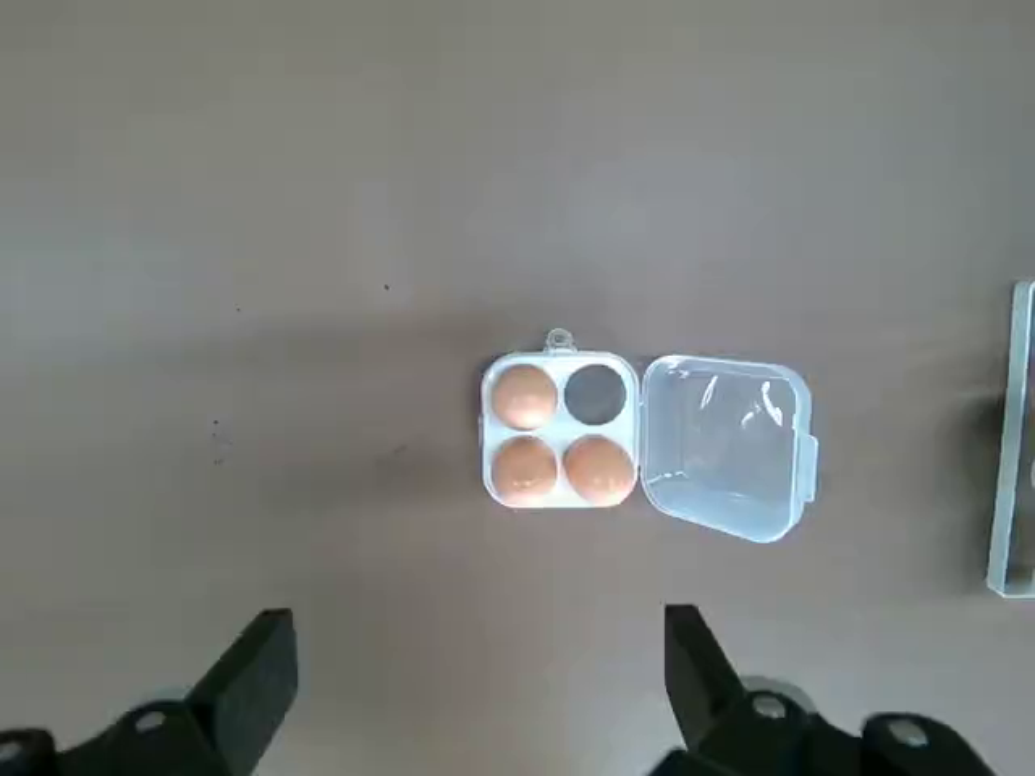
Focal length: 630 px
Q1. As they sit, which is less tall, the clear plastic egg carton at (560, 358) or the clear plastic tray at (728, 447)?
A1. the clear plastic egg carton

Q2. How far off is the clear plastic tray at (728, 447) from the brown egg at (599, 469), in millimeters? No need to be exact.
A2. 81 mm

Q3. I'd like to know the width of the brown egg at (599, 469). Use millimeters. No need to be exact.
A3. 47 mm

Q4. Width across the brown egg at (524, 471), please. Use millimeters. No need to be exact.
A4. 41 mm

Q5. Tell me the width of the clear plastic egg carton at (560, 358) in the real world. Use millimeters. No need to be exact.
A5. 100 mm

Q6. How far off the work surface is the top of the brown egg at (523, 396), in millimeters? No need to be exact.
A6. 53 mm

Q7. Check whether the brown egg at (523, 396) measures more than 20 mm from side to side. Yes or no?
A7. yes

